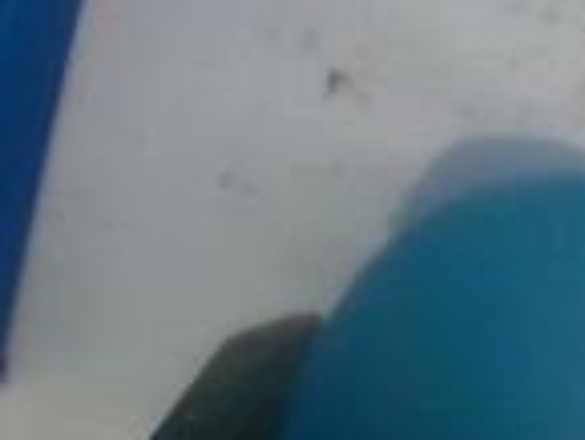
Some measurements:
Kindly provide the distance between the spot at <486, 324> and the spot at <106, 409>.
1: 345 millimeters
2: 224 millimeters
2
How far from the camera would you say the spot at <106, 409> is?
1: 281 millimeters
2: 192 millimeters
3: 410 millimeters
4: 132 millimeters
1
Of the two, the spot at <82, 26> and the spot at <10, 6>, which is closest to the camera?
1: the spot at <82, 26>
2: the spot at <10, 6>
2
How far is the spot at <147, 429> from me, looking through this camera?
1: 279 millimeters
2: 458 millimeters
1
